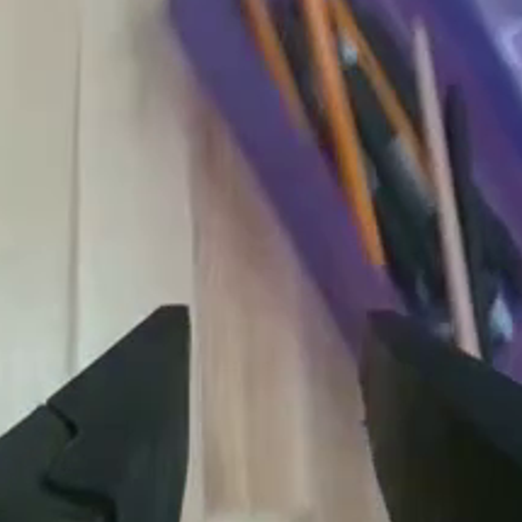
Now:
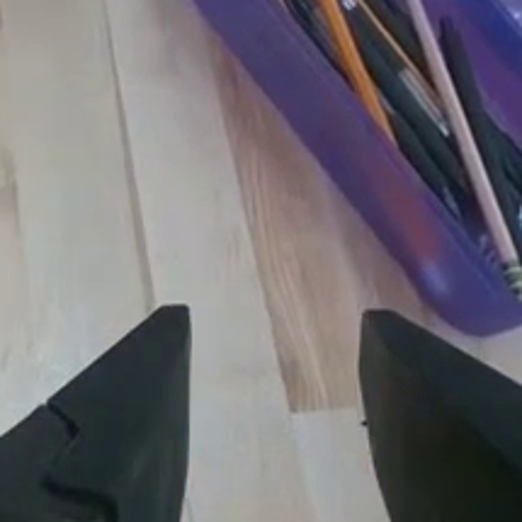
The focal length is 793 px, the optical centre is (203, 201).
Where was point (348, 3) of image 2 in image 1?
[350, 53]
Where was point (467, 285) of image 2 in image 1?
hidden
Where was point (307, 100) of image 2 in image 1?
[282, 170]
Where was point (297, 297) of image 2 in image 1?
[236, 385]
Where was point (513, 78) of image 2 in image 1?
[515, 155]
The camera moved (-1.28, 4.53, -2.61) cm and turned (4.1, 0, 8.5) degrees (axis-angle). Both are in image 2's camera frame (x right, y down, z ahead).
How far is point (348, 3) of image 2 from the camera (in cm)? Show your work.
Match in image 1: (350, 53)
Lens distortion: small
Corrected for the turn = (350, 53) rotated by (-4.1, 0, -8.5) degrees = (329, 91)
Disparity in y = 91 - 3 = 88 px
Pixels from centre = 91 - 201 = -110 px
Depth = (focal length * move down - pixels from centre * move ahead) / disparity = (793 * 4.53 - (-110) * (-2.61)) / 88 = (3592.29 - 287.1) / 88 = 3305.19 / 88 = 37.6 cm
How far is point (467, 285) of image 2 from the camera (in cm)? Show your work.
Match in image 1: hidden, so can't triangulate
Estimated depth ~ 30.2 cm
